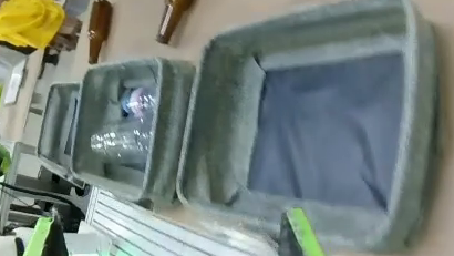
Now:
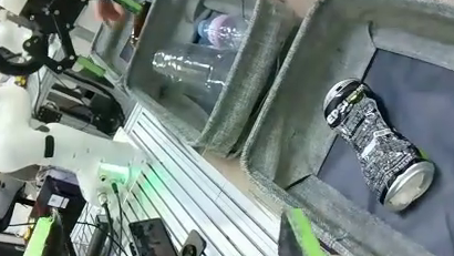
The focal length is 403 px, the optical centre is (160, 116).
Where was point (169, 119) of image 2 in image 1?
[116, 186]
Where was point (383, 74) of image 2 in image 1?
[276, 90]
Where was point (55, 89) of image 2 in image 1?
[14, 209]
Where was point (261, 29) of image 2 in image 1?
[169, 87]
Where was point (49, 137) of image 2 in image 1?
[17, 240]
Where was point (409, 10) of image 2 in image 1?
[276, 29]
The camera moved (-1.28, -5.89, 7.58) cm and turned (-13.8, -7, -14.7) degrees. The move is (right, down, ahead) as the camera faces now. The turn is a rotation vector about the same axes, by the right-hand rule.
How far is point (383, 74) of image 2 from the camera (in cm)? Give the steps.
Match in image 1: (276, 90)
Lens distortion: too large to triangulate
Depth ≈ 38.5 cm
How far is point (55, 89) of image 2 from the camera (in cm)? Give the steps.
Match in image 1: (14, 209)
Lens distortion: too large to triangulate
Depth ≈ 263.4 cm
